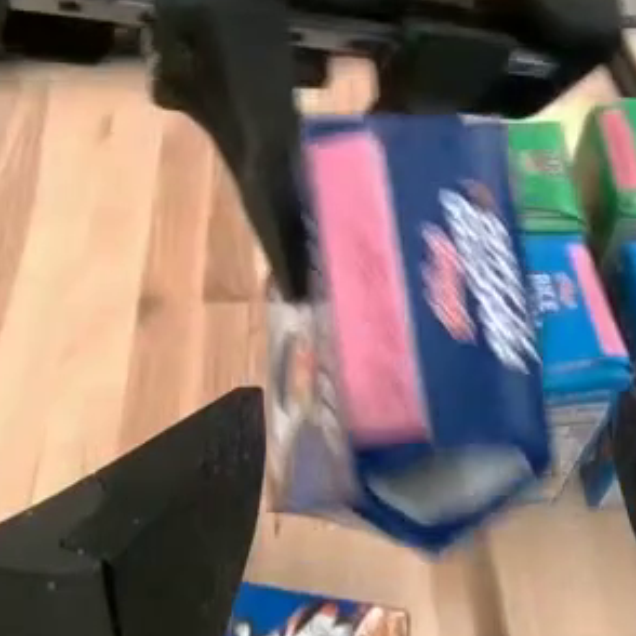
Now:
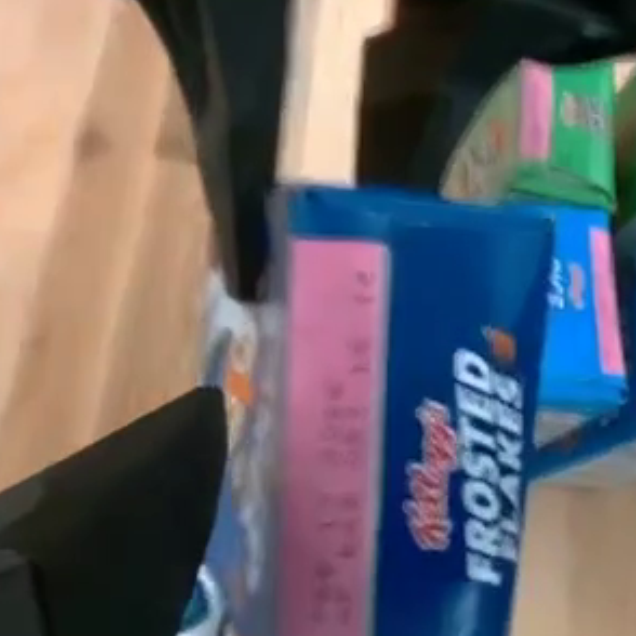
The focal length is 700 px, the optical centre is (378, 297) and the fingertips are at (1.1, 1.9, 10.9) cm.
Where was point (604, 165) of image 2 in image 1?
[572, 198]
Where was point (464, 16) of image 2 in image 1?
[422, 67]
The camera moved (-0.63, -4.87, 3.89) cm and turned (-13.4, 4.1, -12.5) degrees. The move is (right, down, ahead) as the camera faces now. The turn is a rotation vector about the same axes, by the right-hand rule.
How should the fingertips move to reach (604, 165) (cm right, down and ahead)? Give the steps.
In image 1: (572, 198)
Lens distortion: small
Without the rotation = (572, 198) rotated by (13.4, -4.1, 12.5) degrees = (564, 69)
Disparity in y = 69 − 165 = -96 px
Pixels from centre = 69 − 297 = -228 px
Depth = (focal length × move down − pixels from centre × move ahead) / disparity = (700 × (-4.87) − (-228) × 3.89) / (-96) = (-3409 − (-886.92)) / (-96) = -2522.08 / (-96) = 26.3 cm
Right of the camera = (x − centre x) × depth / focal length = (604 − 378) × 26.3 / 700 = 8.5 cm
Down from the camera = (y − centre y) × depth / focal length = (165 − 297) × 26.3 / 700 = -5.0 cm
Offset = (right, down, depth) − fingertips = (8.5, -5.0, 26.3) − (1.1, 1.9, 10.9) = (7.4, -6.9, 15.4) cm
If I closed now, would that point be between the fingertips? no
